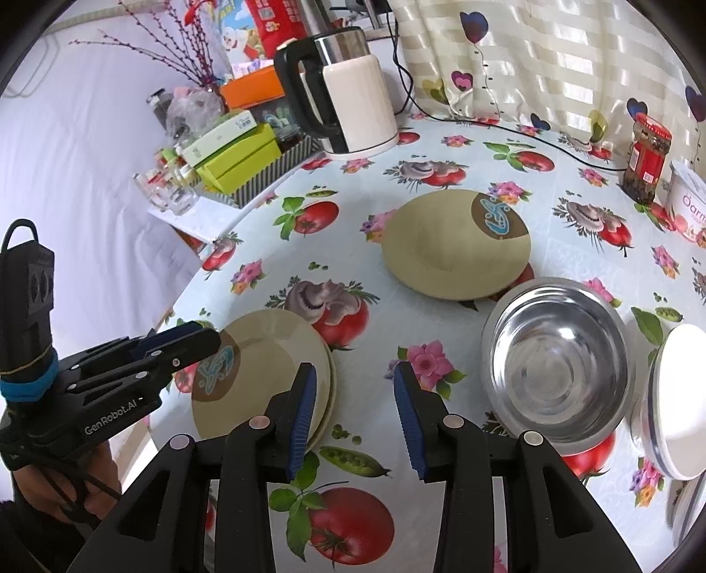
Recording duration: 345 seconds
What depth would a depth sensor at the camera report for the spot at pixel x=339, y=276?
By my estimate, the spot at pixel x=339, y=276 is 0.282 meters from the camera.
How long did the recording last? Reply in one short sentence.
The recording lasted 345 seconds.
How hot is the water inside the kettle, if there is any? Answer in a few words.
Can't tell from a photo.
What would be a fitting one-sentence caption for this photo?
A gripper reaches over a table with plates, bowls and a kettle on a patterned tablecloth.
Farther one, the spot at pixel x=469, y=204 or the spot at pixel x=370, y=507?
When the spot at pixel x=469, y=204 and the spot at pixel x=370, y=507 are compared by camera distance, the farther is the spot at pixel x=469, y=204.
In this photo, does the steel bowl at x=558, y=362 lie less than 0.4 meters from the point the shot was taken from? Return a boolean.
True
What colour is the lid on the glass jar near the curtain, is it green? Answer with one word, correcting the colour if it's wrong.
Red
